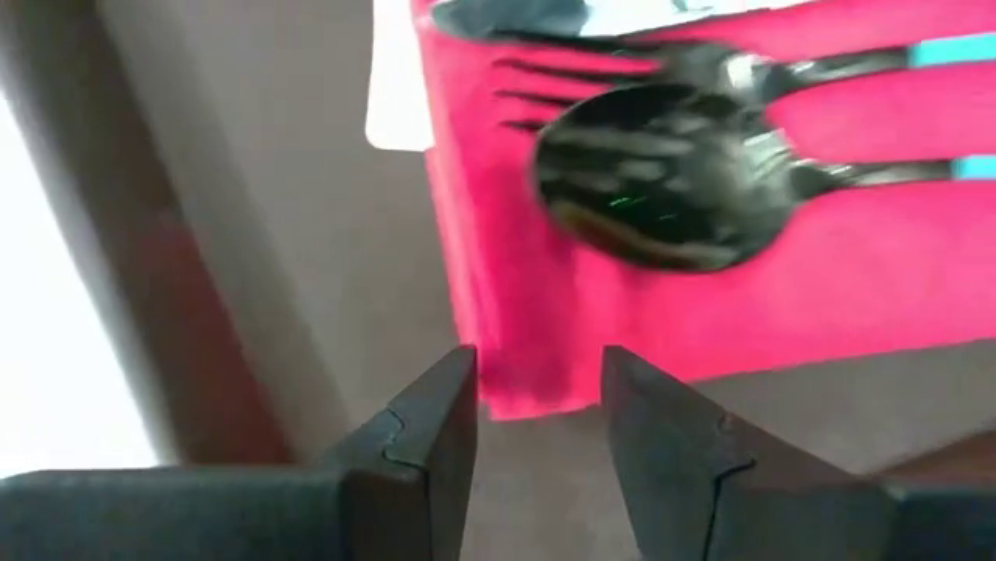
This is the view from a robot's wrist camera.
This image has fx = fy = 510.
Relative to the gripper, how far over to the left or right is the spoon near (676, 181) (metres)? Use signs: + is right. -> 0.032
How far to the left or right of where the gripper is pointing is the red napkin near (873, 279) (metres)? Positive means right. -> 0.079
How far away along the pointing direction is the red napkin near (873, 279) from the gripper fingertips (metres)? -> 0.017
The spoon near (676, 181) is how far from the camera (metres)? -> 0.120
